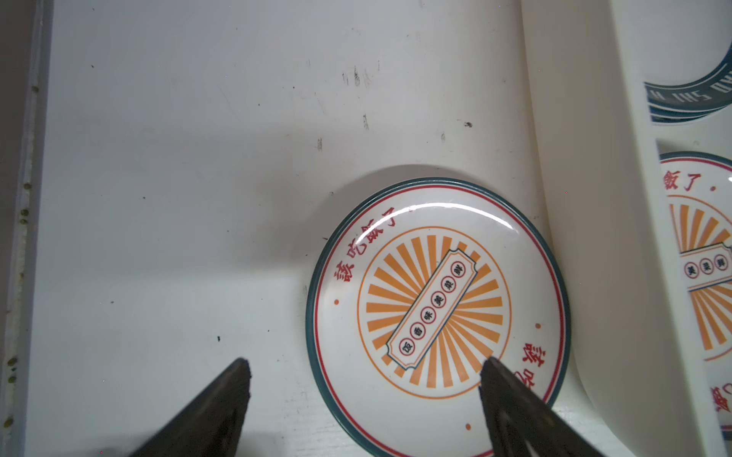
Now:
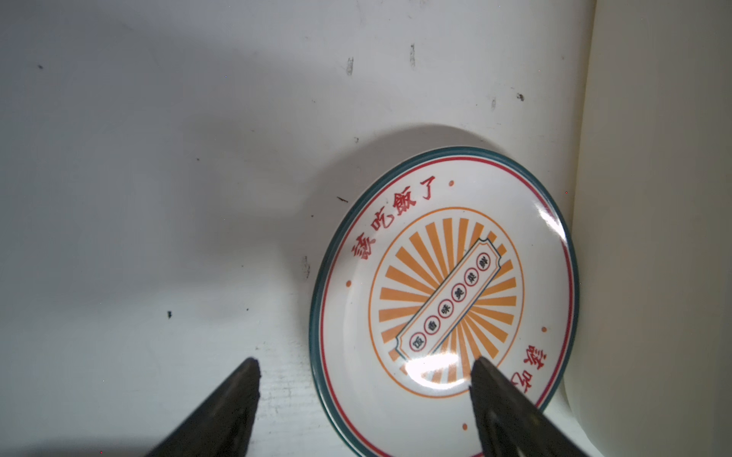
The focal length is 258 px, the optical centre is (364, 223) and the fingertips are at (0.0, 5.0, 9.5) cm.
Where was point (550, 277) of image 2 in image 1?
[531, 274]
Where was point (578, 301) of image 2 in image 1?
[565, 293]
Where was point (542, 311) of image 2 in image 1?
[531, 308]
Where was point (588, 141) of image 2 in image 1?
[543, 144]
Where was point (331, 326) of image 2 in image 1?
[326, 338]
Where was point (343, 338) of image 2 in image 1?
[338, 348]
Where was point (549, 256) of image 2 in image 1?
[524, 255]
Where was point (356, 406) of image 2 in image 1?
[359, 407]
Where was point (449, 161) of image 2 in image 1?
[404, 192]
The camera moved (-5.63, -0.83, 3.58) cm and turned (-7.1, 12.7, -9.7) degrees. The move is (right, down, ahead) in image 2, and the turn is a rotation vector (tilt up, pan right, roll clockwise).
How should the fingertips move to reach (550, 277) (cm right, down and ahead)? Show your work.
Same point in image 1: (531, 274)
Lens distortion: small
With the camera's turn undone = (531, 274) rotated by (7.1, -12.7, 9.7) degrees = (450, 257)
Shift in x = 450 - 550 = -100 px
Pixels from centre = 450 - 364 = 86 px
Depth = (focal length × move right - pixels from centre × move ahead) / shift = (258 × (-5.63) - 86 × 3.58) / (-100) = (-1452.54 - 307.88) / (-100) = -1760.42 / (-100) = 17.6 cm
Right of the camera ≈ 12.8 cm
Down from the camera ≈ 3.5 cm
Offset = (right, down, depth) - fingertips = (12.8, 3.5, 17.6) - (0.0, 5.0, 9.5) = (12.8, -1.5, 8.1) cm
Between the fingers? no
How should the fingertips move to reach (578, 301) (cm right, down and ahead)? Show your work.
Same point in image 1: (565, 293)
Lens distortion: small
With the camera's turn undone = (565, 293) rotated by (7.1, -12.7, 9.7) degrees = (472, 277)
Shift in x = 472 - 578 = -106 px
Pixels from centre = 472 - 364 = 108 px
Depth = (focal length × move right - pixels from centre × move ahead) / shift = (258 × (-5.63) - 108 × 3.58) / (-106) = (-1452.54 - 386.64) / (-106) = -1839.18 / (-106) = 17.4 cm
Right of the camera ≈ 14.5 cm
Down from the camera ≈ 4.9 cm
Offset = (right, down, depth) - fingertips = (14.5, 4.9, 17.4) - (0.0, 5.0, 9.5) = (14.5, -0.1, 7.9) cm
Between the fingers? no
